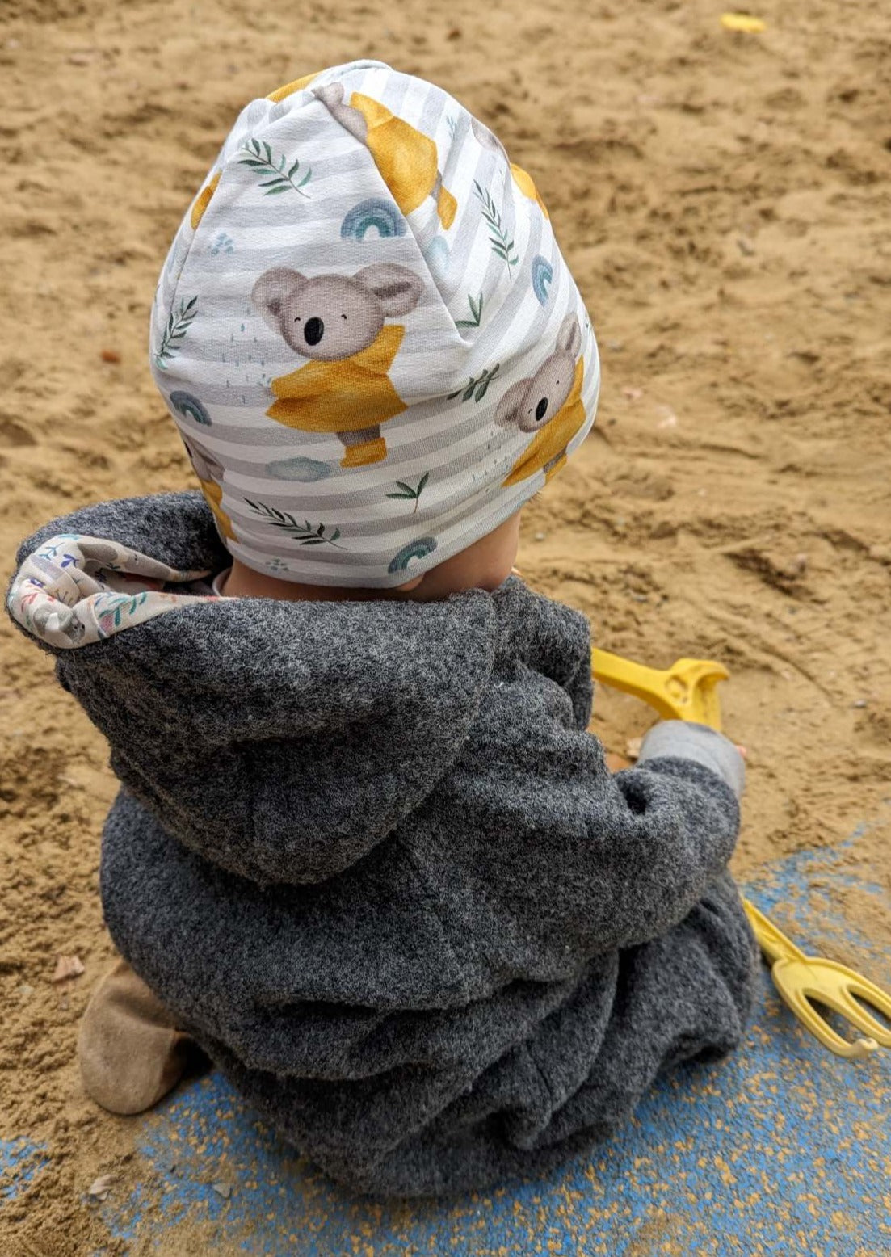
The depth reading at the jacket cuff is 82.9 centimetres.
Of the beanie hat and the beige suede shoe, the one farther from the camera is the beige suede shoe.
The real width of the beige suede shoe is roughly 5.4 centimetres.
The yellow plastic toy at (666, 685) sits 94.2 centimetres from the camera.
